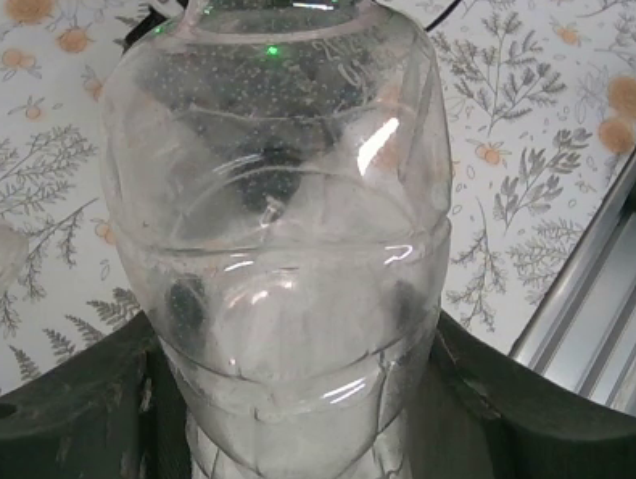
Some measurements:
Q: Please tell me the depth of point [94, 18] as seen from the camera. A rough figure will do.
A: Point [94, 18] sits about 40 centimeters away.
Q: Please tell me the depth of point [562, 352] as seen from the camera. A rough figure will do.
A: Point [562, 352] sits about 39 centimeters away.
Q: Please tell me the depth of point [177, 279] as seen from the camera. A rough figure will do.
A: Point [177, 279] sits about 8 centimeters away.
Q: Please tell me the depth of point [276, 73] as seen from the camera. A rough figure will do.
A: Point [276, 73] sits about 8 centimeters away.
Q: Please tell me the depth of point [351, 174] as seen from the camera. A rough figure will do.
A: Point [351, 174] sits about 8 centimeters away.
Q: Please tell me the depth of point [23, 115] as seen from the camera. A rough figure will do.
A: Point [23, 115] sits about 37 centimeters away.
